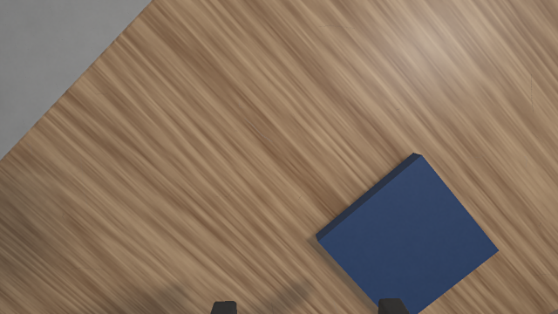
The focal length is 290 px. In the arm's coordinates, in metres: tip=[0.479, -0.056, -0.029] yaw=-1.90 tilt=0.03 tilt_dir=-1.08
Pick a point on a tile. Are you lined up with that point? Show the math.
Tile: at (407, 237)
Where the gripper would land: (297, 255)
Gap right in the picture: about 0.055 m
Gap up in the picture: about 0.012 m
Picture right, in the arm's axes = (cos(yaw), sin(yaw)) = (cos(-1.90), sin(-1.90)) = (-0.323, -0.946)
Picture up, in the arm's axes = (-sin(yaw), cos(yaw)) = (0.946, -0.323)
Move = gap right * picture right + gap up * picture up = 0.055 * (-0.323, -0.946) + 0.012 * (0.946, -0.323) = (-0.006, -0.056) m
New position = tip + move = (0.479, -0.056) + (-0.006, -0.056) = (0.473, -0.112) m
Length of the move = sqrt((-0.006)^2 + (-0.056)^2) = 0.056 m
Lined up (within 0.02 m)? 0.056 >= 0.02, so no
